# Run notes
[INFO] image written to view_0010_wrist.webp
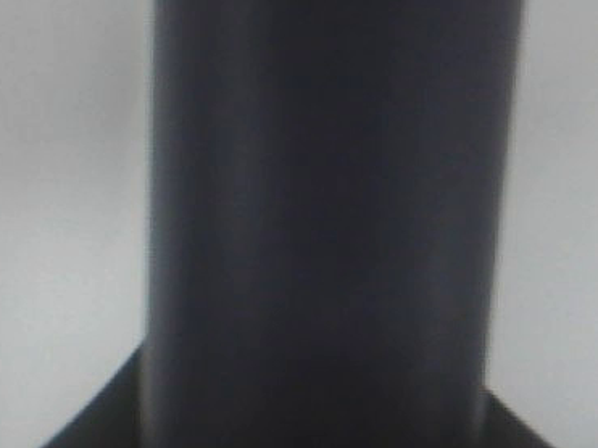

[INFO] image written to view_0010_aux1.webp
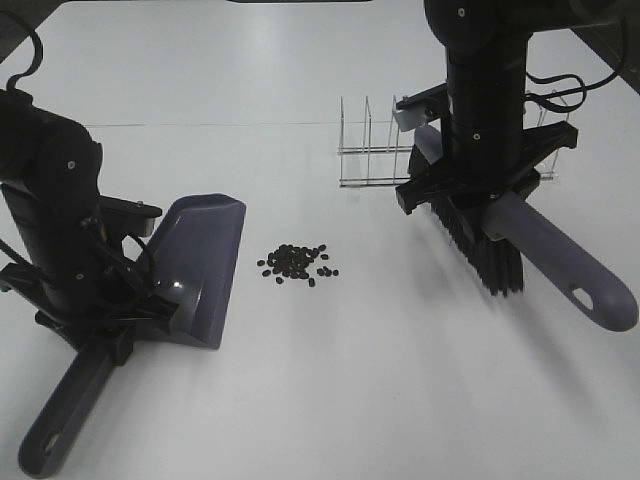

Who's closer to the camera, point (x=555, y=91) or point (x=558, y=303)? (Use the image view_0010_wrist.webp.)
point (x=555, y=91)
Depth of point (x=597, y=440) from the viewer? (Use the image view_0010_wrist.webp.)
288 millimeters
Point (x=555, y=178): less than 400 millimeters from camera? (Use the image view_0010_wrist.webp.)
yes
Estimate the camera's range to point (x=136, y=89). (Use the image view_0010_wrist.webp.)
191 millimeters
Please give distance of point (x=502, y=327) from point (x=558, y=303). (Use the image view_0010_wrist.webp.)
19 millimeters
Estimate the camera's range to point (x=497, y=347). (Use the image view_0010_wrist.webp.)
258 millimeters
